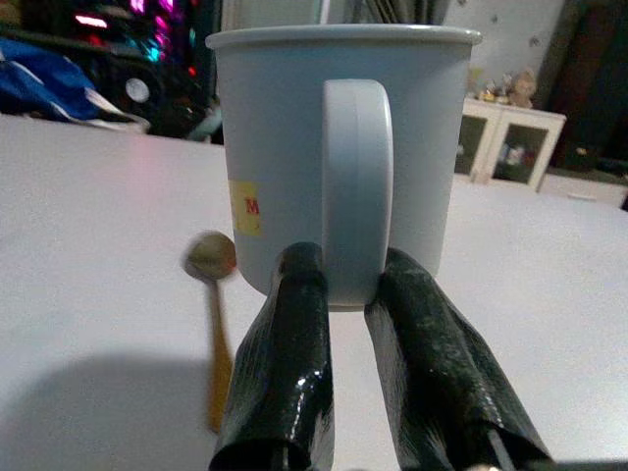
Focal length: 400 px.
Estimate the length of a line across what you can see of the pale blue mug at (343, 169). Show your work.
Actual span ≈ 6.4 cm
Edge pixels: (343, 25), (343, 305)
Span in pixels = 305 − 25 = 280 px
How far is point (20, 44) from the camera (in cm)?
78.3
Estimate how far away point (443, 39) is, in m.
0.103
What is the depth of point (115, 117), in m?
0.825
